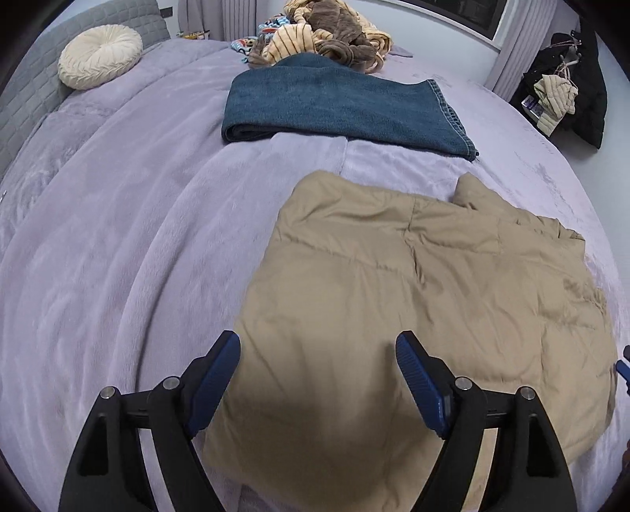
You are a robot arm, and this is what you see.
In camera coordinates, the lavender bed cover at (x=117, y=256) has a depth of 0.19 m.
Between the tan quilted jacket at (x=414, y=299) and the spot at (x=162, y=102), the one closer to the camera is the tan quilted jacket at (x=414, y=299).
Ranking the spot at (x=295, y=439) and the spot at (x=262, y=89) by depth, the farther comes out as the spot at (x=262, y=89).
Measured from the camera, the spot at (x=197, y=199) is 0.22 m away.
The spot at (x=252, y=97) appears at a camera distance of 0.32 m.
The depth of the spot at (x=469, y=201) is 0.22 m.
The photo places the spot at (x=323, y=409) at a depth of 0.12 m.
